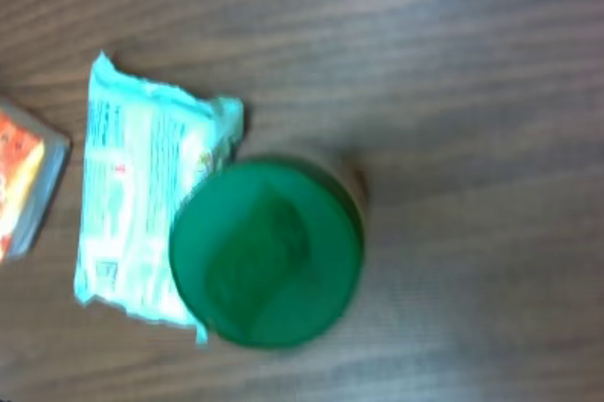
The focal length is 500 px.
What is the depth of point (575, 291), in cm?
21.7
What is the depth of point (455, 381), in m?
0.243
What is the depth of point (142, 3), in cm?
23.5
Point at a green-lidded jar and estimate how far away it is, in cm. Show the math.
Pixel: (266, 236)
Opposite edges: (170, 249), (363, 249)
Size in pixels = 363 - 170 = 193 px
Real size ≈ 6.5 cm
Depth = focal length × real size / size in pixels = 500 × 6.5 / 193 = 16.8 cm
